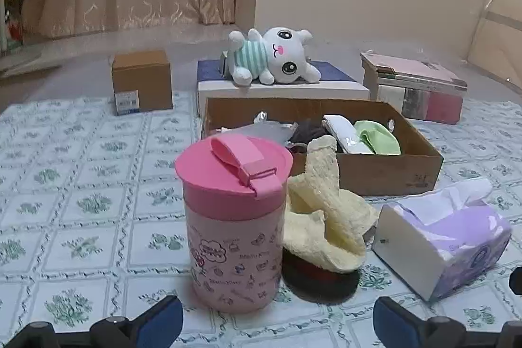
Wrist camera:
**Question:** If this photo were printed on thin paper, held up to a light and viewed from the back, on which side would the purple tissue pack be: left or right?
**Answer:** Left

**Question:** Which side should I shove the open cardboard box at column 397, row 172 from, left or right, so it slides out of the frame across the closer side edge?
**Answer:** Left

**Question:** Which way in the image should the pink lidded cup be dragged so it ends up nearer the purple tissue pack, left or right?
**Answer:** Right

